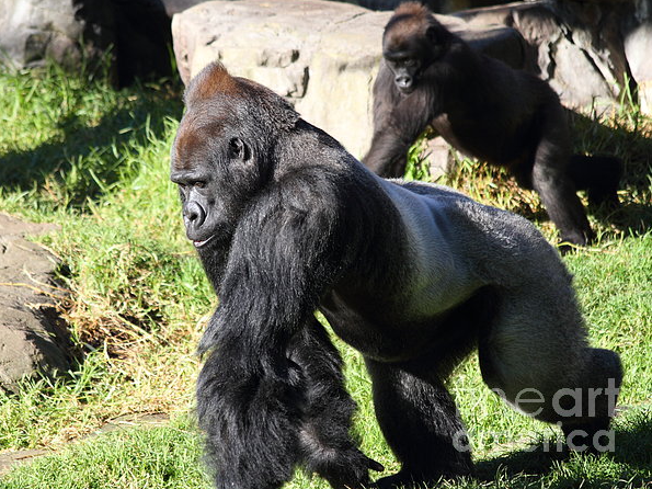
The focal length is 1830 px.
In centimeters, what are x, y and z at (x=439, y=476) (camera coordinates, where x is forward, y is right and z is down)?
(679, 42, 86)

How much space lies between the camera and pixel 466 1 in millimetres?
17062

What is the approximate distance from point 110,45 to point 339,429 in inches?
468

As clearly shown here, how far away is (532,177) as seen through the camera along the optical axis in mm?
12492

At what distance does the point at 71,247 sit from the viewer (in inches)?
449

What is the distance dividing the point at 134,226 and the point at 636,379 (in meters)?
5.46

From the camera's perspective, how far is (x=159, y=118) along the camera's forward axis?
1612 cm

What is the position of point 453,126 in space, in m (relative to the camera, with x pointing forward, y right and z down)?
(12.58, 0.87, -0.81)

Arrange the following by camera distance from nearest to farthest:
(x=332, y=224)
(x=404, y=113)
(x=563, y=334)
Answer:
(x=332, y=224) < (x=563, y=334) < (x=404, y=113)

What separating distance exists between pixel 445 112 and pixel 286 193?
7.12 meters

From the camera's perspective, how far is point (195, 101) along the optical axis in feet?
19.6

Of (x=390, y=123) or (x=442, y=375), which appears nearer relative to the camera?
(x=442, y=375)

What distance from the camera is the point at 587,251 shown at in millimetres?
11860

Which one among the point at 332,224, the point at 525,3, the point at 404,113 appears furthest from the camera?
the point at 525,3

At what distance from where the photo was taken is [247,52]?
14210 mm

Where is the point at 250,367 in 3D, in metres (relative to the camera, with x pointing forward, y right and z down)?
(5.30, -0.22, 0.36)

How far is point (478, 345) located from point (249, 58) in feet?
25.4

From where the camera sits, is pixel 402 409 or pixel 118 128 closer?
pixel 402 409

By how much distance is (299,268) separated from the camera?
17.5ft

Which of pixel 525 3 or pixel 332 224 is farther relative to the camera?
pixel 525 3

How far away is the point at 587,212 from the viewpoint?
12954 millimetres

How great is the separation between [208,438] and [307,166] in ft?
2.92

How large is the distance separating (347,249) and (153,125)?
10.5m
